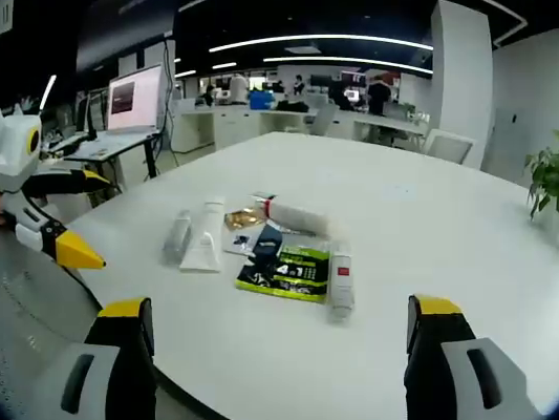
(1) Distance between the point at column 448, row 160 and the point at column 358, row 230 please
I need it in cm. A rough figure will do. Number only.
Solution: 109
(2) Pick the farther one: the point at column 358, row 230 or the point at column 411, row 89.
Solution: point at column 411, row 89
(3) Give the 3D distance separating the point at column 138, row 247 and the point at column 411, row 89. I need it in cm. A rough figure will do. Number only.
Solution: 525
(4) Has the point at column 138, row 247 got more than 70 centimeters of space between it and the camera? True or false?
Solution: false
